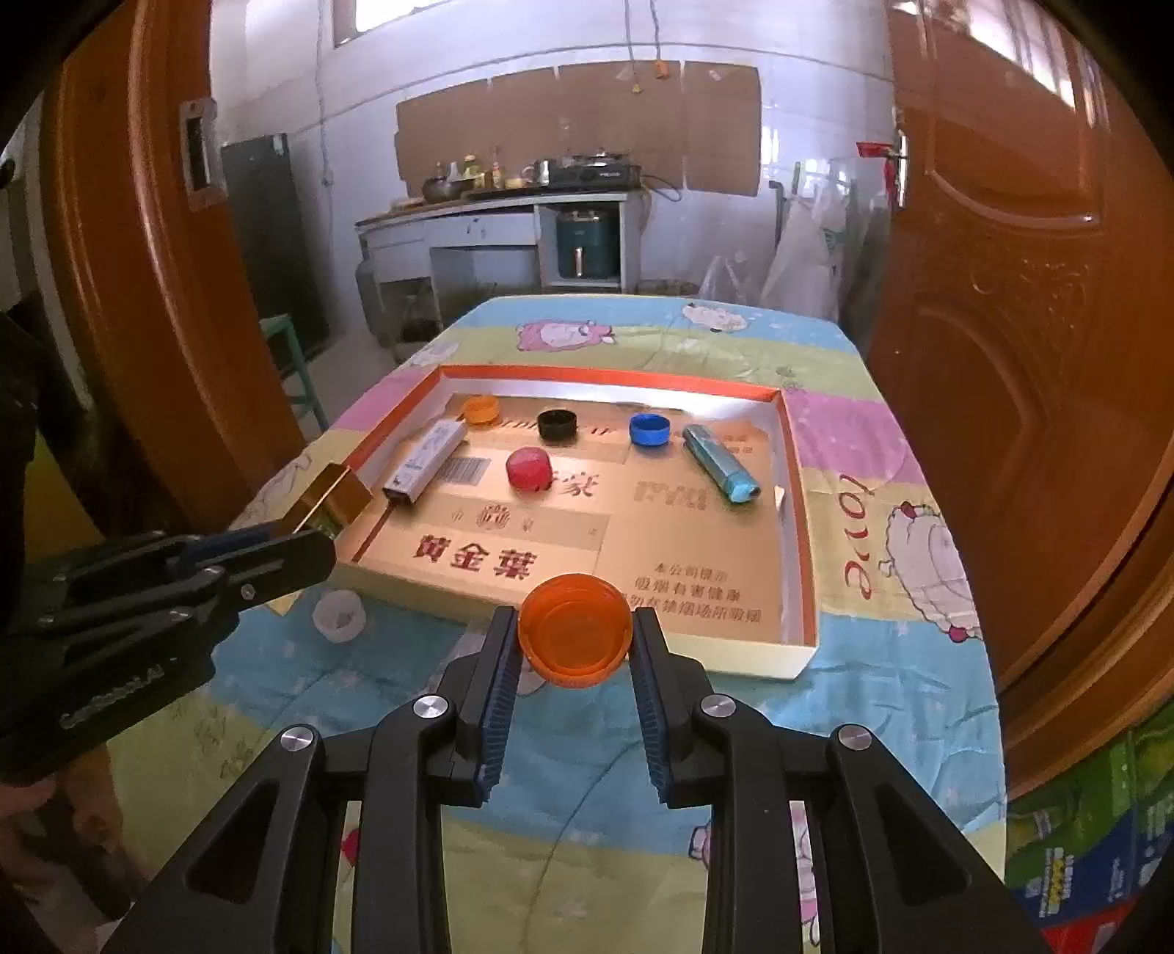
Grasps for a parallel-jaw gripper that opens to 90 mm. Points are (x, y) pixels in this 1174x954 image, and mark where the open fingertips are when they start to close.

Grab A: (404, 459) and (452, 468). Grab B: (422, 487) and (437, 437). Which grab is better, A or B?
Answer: A

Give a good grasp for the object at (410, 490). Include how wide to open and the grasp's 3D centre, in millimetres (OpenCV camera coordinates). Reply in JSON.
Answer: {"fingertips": [[401, 454], [461, 468]], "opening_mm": 58, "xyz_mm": [-109, -30, 318]}

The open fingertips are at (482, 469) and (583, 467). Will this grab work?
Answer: Yes

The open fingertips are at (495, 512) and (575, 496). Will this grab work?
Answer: No

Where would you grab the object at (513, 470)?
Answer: [[492, 479], [566, 466]]

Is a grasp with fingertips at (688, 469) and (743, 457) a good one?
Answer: Yes

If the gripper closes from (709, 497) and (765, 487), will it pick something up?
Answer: Yes

